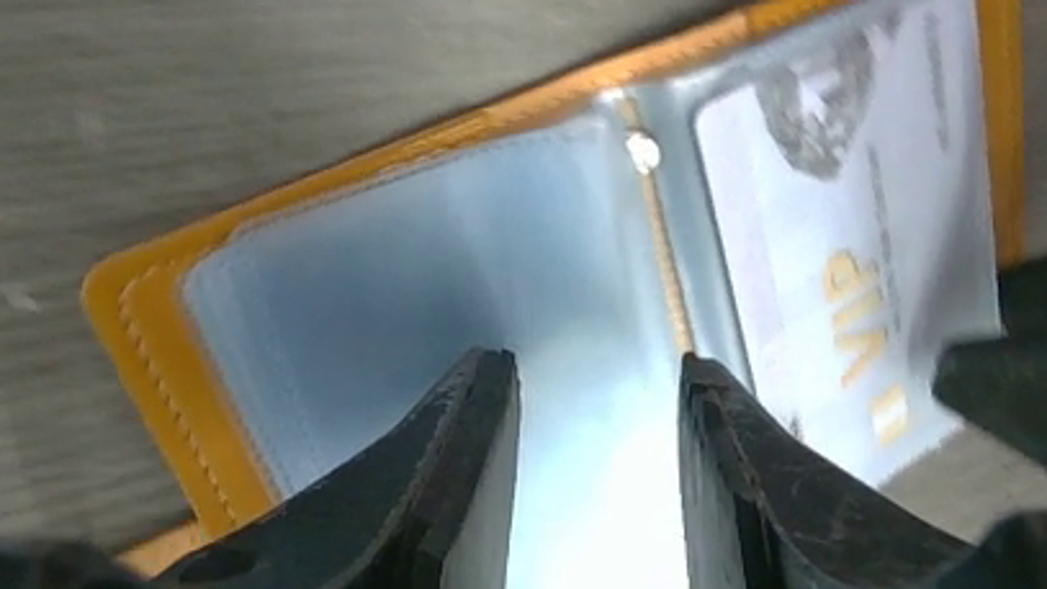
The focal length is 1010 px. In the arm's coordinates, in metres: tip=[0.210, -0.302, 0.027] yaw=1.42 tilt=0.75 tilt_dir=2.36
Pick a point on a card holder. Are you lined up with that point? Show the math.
Card holder: pixel (569, 225)
Going straight down, the gripper lands at: (558, 356)
Gap right in the picture ≈ 0.002 m
Gap up in the picture ≈ 0.022 m
Picture right, in the arm's axes = (cos(yaw), sin(yaw)) = (cos(1.42), sin(1.42)) = (0.150, 0.989)
Picture up, in the arm's axes = (-sin(yaw), cos(yaw)) = (-0.989, 0.150)
Move = gap right × picture right + gap up × picture up = 0.002 × (0.150, 0.989) + 0.022 × (-0.989, 0.150) = (-0.021, 0.005) m
Goal = tip + move = (0.210, -0.302) + (-0.021, 0.005) = (0.189, -0.297) m
Length of the move = √((-0.021)² + 0.005²) = 0.022 m
Lined up (within 0.02 m)? 0.022 ≥ 0.02, so no
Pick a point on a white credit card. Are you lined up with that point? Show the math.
White credit card: pixel (845, 147)
Going straight down, the gripper lands at: (558, 356)
Gap right in the picture ≈ 0.049 m
Gap up in the picture ≈ 0.030 m
Picture right, in the arm's axes = (cos(yaw), sin(yaw)) = (cos(1.42), sin(1.42)) = (0.150, 0.989)
Picture up, in the arm's axes = (-sin(yaw), cos(yaw)) = (-0.989, 0.150)
Move = gap right × picture right + gap up × picture up = 0.049 × (0.150, 0.989) + 0.030 × (-0.989, 0.150) = (-0.022, 0.053) m
Goal = tip + move = (0.210, -0.302) + (-0.022, 0.053) = (0.188, -0.249) m
Length of the move = √((-0.022)² + 0.053²) = 0.057 m
Lined up (within 0.02 m)? 0.057 ≥ 0.02, so no
